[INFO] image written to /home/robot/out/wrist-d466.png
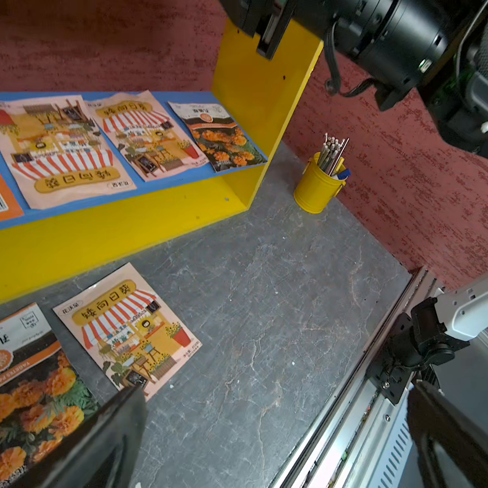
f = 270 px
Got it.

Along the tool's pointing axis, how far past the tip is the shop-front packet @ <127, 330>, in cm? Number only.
23.8
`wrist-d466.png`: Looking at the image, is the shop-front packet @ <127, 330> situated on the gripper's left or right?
left
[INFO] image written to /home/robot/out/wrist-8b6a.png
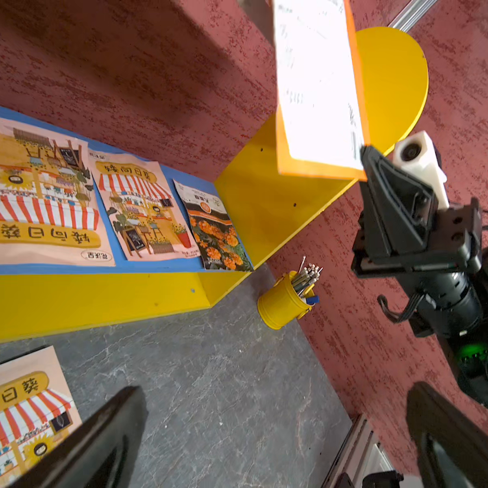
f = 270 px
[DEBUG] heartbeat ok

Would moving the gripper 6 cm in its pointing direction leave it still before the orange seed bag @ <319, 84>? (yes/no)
yes
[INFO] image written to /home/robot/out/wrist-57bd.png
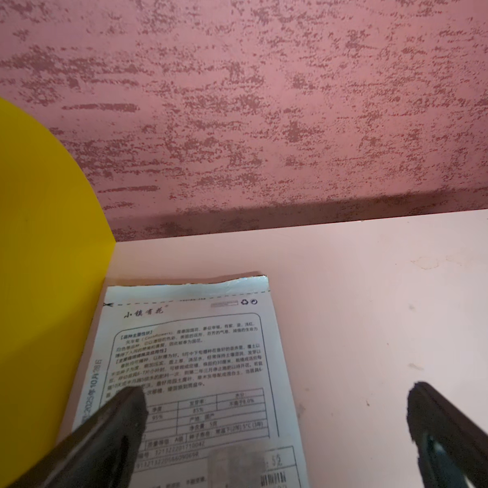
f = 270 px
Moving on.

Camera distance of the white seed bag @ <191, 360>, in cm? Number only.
14.8
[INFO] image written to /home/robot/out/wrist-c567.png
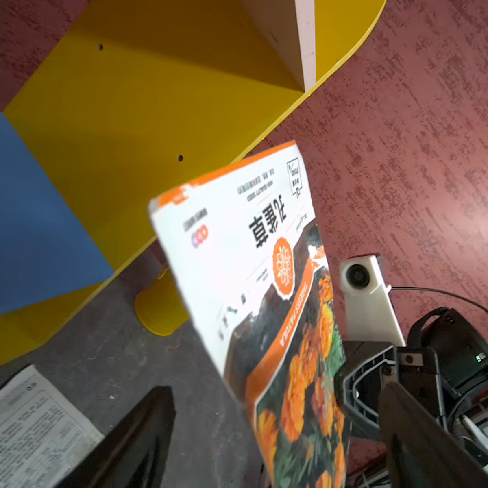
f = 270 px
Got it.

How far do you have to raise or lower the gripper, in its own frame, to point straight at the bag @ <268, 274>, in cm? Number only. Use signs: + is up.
3.2
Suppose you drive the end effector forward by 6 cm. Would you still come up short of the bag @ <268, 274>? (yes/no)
no
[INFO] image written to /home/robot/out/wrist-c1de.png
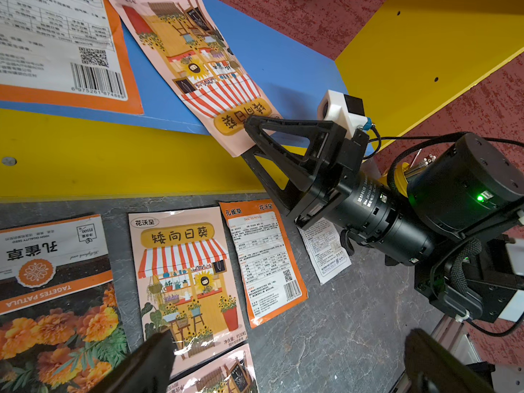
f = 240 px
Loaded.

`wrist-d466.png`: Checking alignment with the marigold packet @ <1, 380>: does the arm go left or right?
left
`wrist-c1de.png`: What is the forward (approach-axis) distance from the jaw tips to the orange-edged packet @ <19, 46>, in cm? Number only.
11.9
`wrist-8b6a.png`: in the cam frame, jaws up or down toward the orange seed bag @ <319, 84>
up
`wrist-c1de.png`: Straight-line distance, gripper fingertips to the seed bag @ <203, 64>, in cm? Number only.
25.8
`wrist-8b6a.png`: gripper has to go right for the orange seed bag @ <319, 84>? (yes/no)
yes
